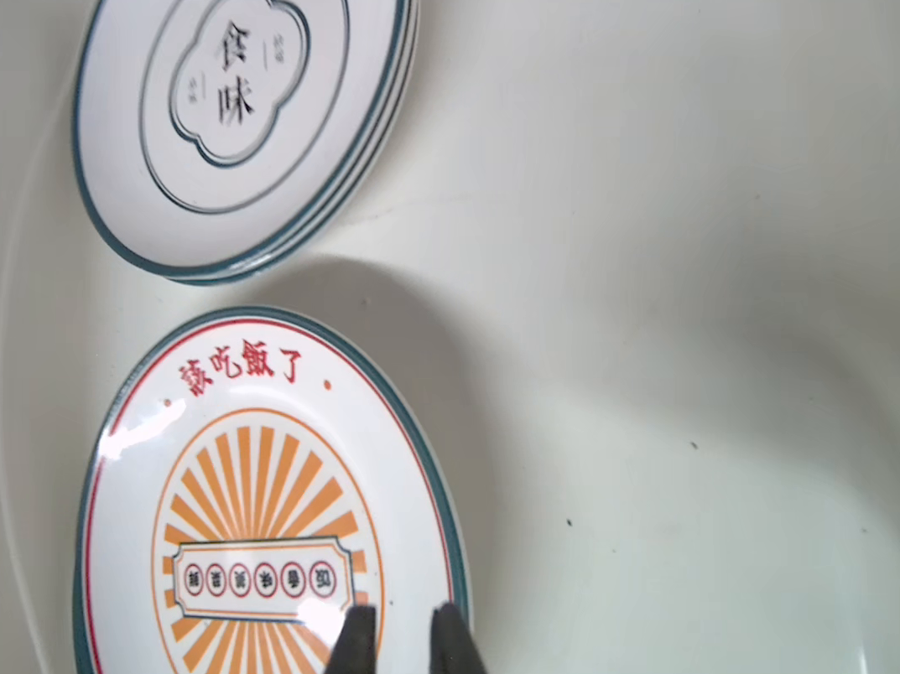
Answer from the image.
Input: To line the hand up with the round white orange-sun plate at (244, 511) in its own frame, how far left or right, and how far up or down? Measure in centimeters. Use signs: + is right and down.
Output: -5.7, 7.1
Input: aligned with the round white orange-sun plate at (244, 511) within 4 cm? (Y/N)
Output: N
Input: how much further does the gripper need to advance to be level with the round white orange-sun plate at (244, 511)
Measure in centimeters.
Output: 9.6
